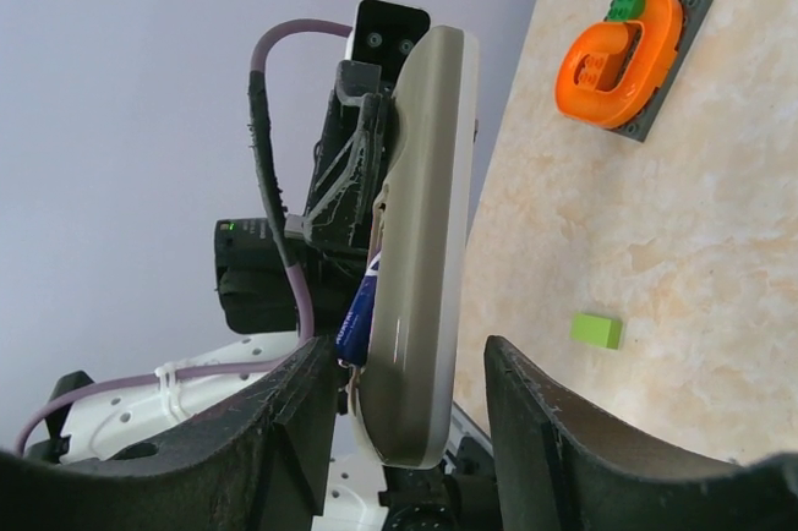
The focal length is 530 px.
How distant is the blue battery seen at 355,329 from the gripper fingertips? ~1.6 centimetres
